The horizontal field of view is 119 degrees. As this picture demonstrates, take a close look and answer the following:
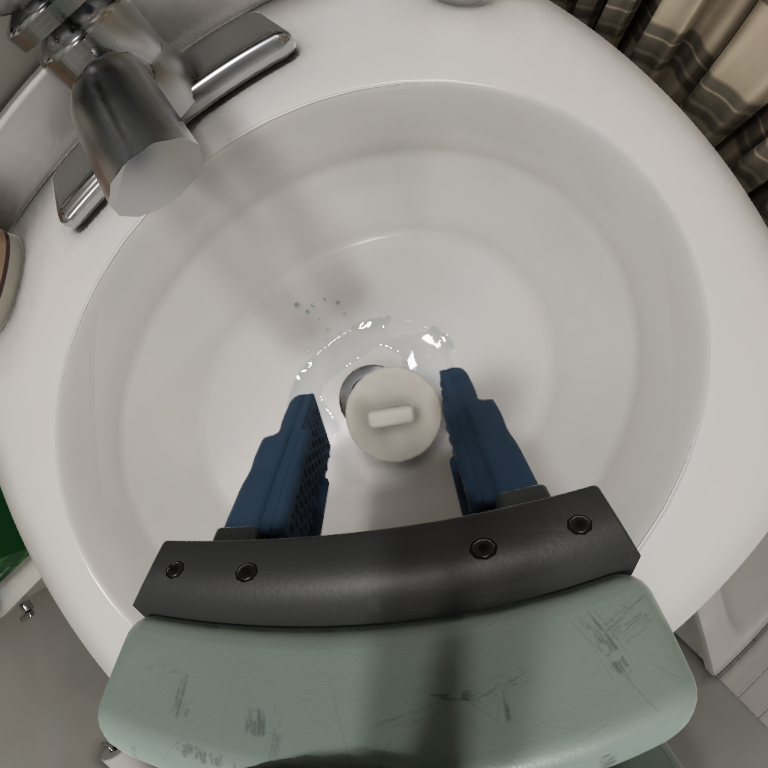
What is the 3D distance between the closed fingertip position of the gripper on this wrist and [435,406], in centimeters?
7.6

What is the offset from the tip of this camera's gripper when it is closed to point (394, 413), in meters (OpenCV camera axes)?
(0.007, 0.005, 0.048)

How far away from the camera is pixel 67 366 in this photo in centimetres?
13.6

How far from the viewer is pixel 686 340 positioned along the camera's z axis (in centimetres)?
12.1

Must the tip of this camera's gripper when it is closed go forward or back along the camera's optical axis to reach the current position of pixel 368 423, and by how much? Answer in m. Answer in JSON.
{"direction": "forward", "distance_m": 0.073}

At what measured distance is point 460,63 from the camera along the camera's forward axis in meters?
0.120

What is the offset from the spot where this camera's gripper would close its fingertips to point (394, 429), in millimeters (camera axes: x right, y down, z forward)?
(7, 17, 71)

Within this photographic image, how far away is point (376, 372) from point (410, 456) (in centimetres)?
5.6

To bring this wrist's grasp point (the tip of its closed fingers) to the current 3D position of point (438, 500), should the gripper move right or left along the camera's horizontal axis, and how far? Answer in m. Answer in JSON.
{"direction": "right", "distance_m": 0.034}

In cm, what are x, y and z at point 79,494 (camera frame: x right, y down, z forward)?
(-16.3, 5.9, 14.3)

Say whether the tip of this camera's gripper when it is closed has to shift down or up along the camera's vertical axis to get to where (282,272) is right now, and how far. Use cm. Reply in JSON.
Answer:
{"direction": "up", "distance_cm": 7.9}

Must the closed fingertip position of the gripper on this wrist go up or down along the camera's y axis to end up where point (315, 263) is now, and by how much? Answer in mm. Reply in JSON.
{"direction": "up", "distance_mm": 85}

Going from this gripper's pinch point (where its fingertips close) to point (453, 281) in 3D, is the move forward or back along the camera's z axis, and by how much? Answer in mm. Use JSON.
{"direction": "forward", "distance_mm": 66}

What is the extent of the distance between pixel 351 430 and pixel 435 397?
56mm

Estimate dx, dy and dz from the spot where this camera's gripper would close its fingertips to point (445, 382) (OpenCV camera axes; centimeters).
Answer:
(2.3, -1.2, -1.9)

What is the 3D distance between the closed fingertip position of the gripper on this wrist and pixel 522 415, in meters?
0.099

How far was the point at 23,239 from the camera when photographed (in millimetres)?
142

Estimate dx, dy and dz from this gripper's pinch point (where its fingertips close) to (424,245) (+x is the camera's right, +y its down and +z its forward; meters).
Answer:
(0.025, -0.095, 0.059)

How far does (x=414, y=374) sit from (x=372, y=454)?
0.183 feet

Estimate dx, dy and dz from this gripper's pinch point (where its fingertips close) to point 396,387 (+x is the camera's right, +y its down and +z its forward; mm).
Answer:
(8, -9, 72)
